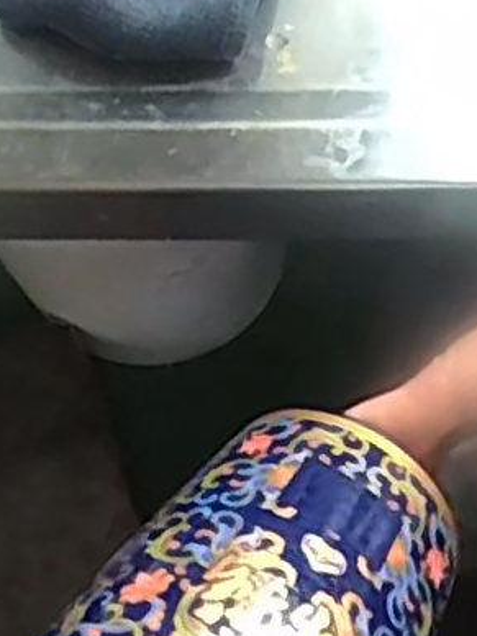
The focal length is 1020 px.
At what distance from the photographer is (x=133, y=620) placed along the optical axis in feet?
0.74

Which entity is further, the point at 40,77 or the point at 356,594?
the point at 40,77

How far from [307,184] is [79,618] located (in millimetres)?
163

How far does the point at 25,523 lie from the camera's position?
0.92m

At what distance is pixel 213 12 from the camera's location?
1.134 ft

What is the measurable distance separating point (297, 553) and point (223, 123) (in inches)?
6.21

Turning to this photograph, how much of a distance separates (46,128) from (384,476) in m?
0.17

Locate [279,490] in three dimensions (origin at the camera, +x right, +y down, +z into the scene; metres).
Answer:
(0.010, 0.043, 0.260)

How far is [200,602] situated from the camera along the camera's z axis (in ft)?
0.75

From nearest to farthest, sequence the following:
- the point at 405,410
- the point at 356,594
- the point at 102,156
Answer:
the point at 356,594 < the point at 405,410 < the point at 102,156

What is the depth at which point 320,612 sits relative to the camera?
0.772 feet

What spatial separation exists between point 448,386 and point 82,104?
16.2 centimetres

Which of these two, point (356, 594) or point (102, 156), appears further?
point (102, 156)

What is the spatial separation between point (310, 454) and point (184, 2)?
171 mm

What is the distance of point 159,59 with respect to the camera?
0.36 meters

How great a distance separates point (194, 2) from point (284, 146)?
6.2 centimetres

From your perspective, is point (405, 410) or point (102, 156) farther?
point (102, 156)

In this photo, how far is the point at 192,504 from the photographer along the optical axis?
0.862 ft

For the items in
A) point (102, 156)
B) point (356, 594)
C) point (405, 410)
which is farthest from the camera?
point (102, 156)

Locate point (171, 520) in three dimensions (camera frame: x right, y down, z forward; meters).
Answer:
(-0.017, 0.050, 0.259)

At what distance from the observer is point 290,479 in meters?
0.27

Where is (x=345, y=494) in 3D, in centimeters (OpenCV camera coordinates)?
(2.7, 4.5, 26.4)

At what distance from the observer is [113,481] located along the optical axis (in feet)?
3.00
